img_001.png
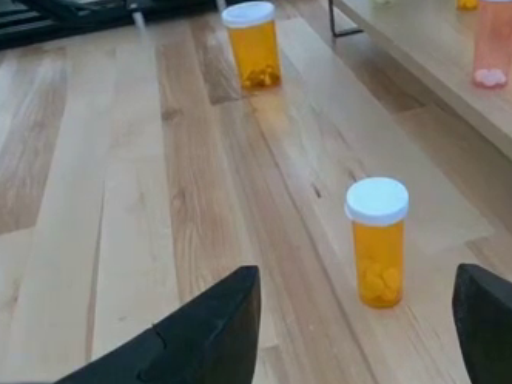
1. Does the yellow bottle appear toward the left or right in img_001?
right
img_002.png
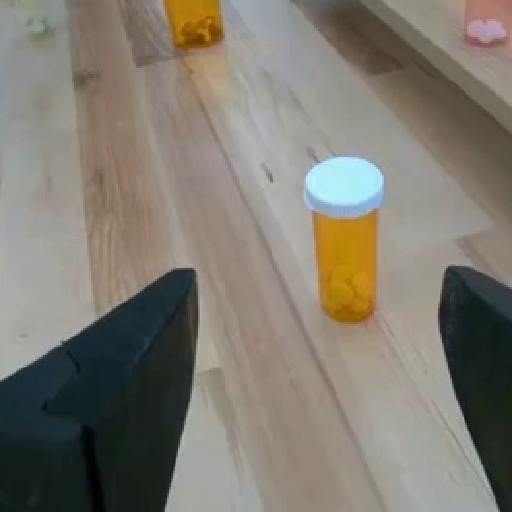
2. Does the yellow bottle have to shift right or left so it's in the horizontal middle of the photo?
left
